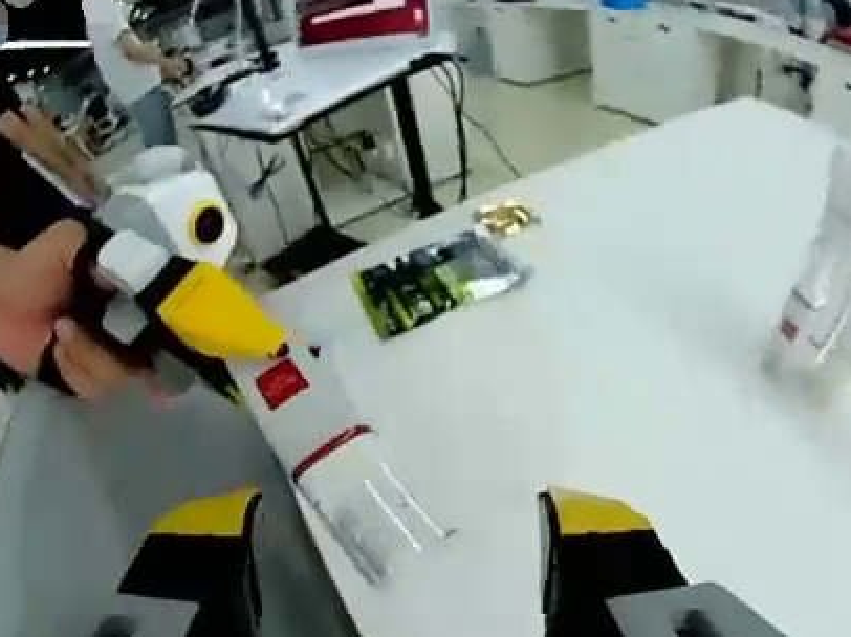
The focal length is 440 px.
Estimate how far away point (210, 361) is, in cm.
18.0
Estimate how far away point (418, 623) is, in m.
0.21
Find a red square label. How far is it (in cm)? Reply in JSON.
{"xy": [281, 380], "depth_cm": 13.4}
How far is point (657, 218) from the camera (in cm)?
44.3
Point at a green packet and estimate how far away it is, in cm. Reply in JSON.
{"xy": [460, 271], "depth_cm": 43.9}
